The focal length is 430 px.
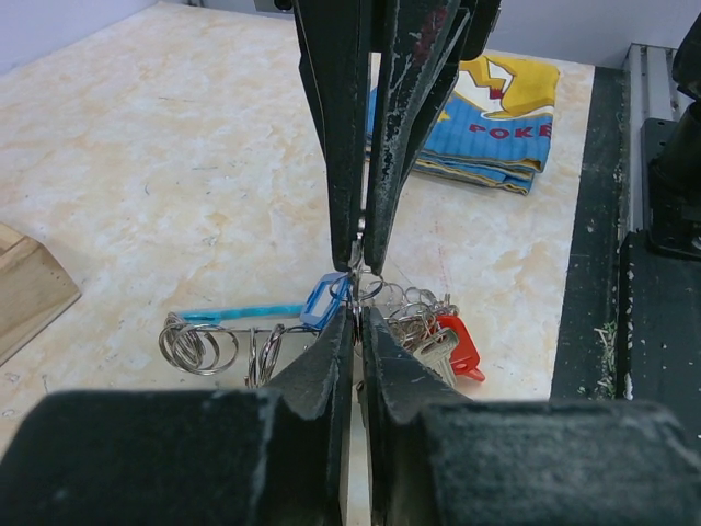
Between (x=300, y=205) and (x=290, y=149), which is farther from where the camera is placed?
(x=290, y=149)

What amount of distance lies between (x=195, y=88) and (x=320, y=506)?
1.805 feet

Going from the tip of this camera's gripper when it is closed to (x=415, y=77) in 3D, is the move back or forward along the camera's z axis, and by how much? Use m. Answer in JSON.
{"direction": "back", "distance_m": 0.058}

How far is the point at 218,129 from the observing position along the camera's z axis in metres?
0.452

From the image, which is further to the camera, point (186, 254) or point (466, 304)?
point (186, 254)

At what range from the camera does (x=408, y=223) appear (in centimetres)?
35.2

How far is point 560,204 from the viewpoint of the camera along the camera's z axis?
1.198 ft

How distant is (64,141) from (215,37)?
289 millimetres

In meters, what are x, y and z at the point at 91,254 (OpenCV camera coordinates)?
(-0.208, -0.007, 0.334)

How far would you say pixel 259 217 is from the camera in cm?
35.9

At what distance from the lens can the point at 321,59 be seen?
9.1 cm

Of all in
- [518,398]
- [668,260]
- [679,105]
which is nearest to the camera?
[518,398]

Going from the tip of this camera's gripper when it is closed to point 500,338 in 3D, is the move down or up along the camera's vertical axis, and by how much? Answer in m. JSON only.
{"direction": "down", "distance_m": 0.030}

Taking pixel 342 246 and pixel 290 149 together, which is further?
pixel 290 149

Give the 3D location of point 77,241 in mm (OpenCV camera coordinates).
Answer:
(-227, -18, 344)

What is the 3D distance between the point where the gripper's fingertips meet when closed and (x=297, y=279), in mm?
171

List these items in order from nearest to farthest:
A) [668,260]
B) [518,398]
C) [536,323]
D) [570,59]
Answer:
[518,398] < [536,323] < [668,260] < [570,59]

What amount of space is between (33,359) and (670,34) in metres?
0.771

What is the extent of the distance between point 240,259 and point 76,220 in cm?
15.7

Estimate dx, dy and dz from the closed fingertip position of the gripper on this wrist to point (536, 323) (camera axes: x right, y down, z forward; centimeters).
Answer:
(12.0, 2.1, 13.7)

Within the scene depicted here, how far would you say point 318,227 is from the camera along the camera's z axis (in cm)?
35.1

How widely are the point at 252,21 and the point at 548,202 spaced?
0.548 metres

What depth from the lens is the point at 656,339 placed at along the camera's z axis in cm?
27.3

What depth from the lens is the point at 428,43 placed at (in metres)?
0.088

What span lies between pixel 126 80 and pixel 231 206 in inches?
12.00

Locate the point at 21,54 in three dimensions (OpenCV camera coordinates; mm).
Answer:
(-447, -280, 567)

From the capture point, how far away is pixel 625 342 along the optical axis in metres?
0.276
